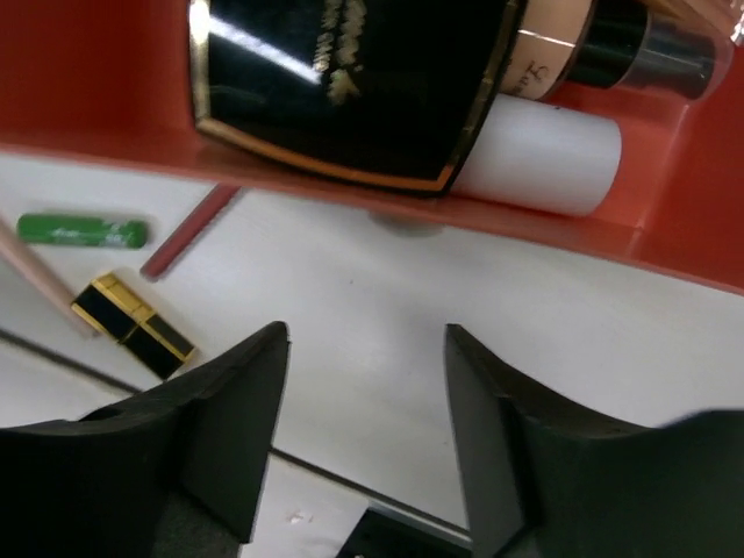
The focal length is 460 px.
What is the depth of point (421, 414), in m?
0.329
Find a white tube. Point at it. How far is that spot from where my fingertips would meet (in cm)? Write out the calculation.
Where the fingertips would meet: pixel (364, 334), depth ≈ 14.9 cm
White tube: pixel (546, 157), depth ≈ 12.3 cm
Ahead = object depth − fingertip depth = 12.3 − 14.9 = -2.6 cm
Right of the fingertips ≈ 5.0 cm
Down from the fingertips ≈ -5.1 cm
Total distance = √(ahead² + right² + down²) = √((-2.6)² + 5.0² + (-5.1)²) = 7.6 cm
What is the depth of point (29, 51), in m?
0.097
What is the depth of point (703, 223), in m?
0.131
